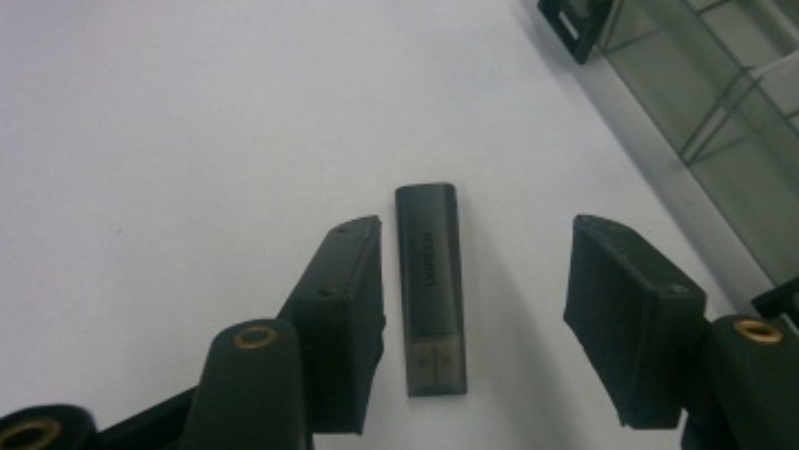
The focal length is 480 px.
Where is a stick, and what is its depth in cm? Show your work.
Position in the image: (431, 287)
Edges: (425, 186), (438, 396)
Apparent span = √((438 − 425)² + (396 − 186)²) = 210 px
Real span ≈ 6.0 cm
Depth = focal length × real span ÷ apparent span = 480 × 6.0 ÷ 210 = 13.7 cm
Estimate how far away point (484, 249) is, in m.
0.146
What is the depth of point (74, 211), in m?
0.157
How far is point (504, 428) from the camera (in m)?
0.130
